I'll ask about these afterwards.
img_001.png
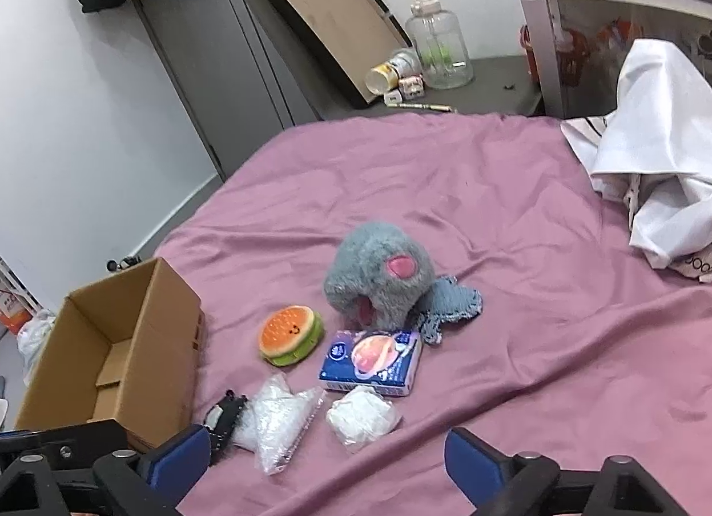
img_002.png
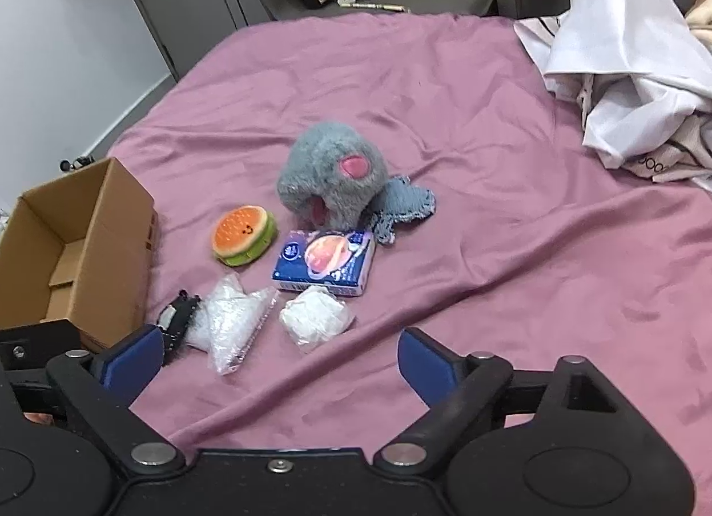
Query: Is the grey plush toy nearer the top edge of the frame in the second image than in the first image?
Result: yes
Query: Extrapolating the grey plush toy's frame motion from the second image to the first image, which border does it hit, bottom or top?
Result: bottom
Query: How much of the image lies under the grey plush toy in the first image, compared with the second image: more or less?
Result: less
